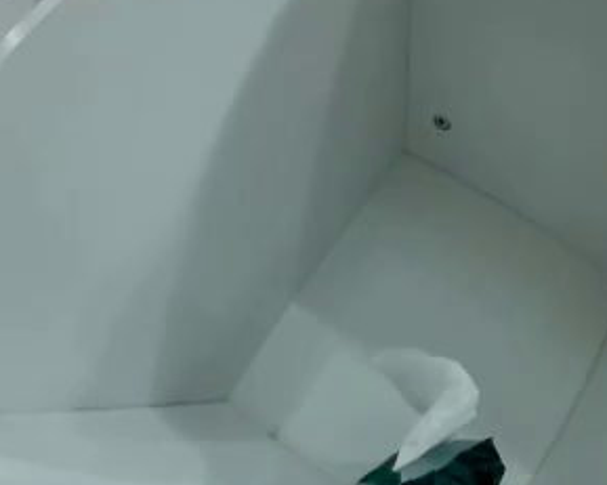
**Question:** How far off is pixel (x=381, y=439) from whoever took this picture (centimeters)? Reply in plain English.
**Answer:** The camera is separated from pixel (x=381, y=439) by 20 cm.

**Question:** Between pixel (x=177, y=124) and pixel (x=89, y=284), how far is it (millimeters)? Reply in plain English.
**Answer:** The distance separating pixel (x=89, y=284) and pixel (x=177, y=124) is roughly 66 mm.

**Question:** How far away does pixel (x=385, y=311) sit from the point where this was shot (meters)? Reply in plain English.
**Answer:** Seen from the camera, pixel (x=385, y=311) lies at a depth of 0.24 m.

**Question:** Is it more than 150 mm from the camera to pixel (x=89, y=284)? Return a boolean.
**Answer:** False

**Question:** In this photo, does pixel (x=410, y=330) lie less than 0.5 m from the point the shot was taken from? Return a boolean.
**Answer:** True

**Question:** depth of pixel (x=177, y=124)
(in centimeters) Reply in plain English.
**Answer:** From where the picture was taken, pixel (x=177, y=124) is about 12 cm away.

